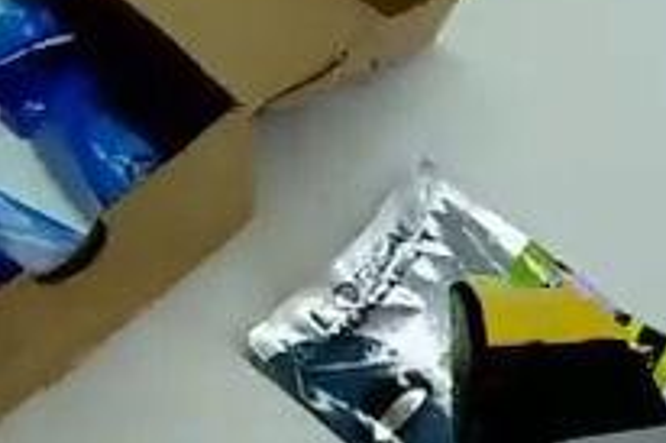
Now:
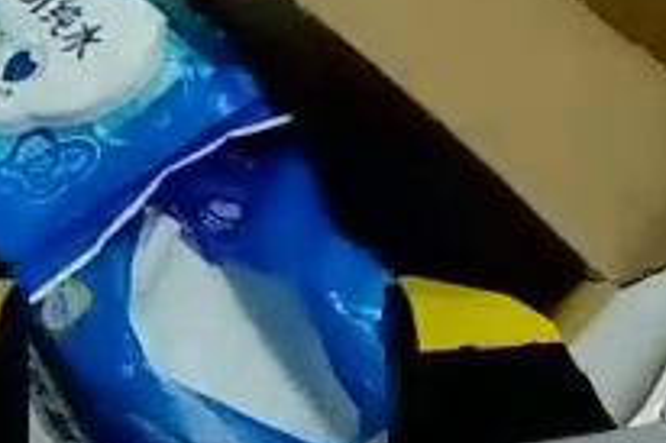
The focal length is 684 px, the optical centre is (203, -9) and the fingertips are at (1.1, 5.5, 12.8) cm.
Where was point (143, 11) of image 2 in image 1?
out of view
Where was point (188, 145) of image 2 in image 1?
[5, 53]
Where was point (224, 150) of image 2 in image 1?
[30, 60]
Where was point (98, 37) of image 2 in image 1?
out of view
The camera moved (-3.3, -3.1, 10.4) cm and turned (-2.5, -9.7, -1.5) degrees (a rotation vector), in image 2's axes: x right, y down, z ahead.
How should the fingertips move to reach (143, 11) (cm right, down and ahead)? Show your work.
Match in image 1: out of view, so can't triangulate
Depth ≈ 23.3 cm
Right of the camera = (x − centre x) × depth / focal length = (143 − 203) × 23.3 / 684 = -2.0 cm
Down from the camera = (y − centre y) × depth / focal length = (11 − (-9)) × 23.3 / 684 = 0.7 cm
Offset = (right, down, depth) − fingertips = (-2.0, 0.7, 23.3) − (1.1, 5.5, 12.8) = (-3.1, -4.8, 10.5) cm
Would the fingertips close on that exact spot? no
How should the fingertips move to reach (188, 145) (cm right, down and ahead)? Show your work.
Match in image 1: (5, 53)
Lens distortion: small
With the camera's turn undone = (5, 53) rotated by (2.5, 9.7, 1.5) degrees = (125, 18)
Disparity in y = 18 − 145 = -127 px
Pixels from centre = 18 − (-9) = 27 px
Depth = (focal length × move down − pixels from centre × move ahead) / disparity = (684 × (-3.1) − 27 × 10.4) / (-127) = (-2120.4 − 280.8) / (-127) = -2401.2 / (-127) = 18.9 cm
Right of the camera = (x − centre x) × depth / focal length = (188 − 203) × 18.9 / 684 = -0.4 cm
Down from the camera = (y − centre y) × depth / focal length = (145 − (-9)) × 18.9 / 684 = 4.3 cm
Offset = (right, down, depth) − fingertips = (-0.4, 4.3, 18.9) − (1.1, 5.5, 12.8) = (-1.5, -1.2, 6.1) cm
Would the fingertips close on that exact spot? no
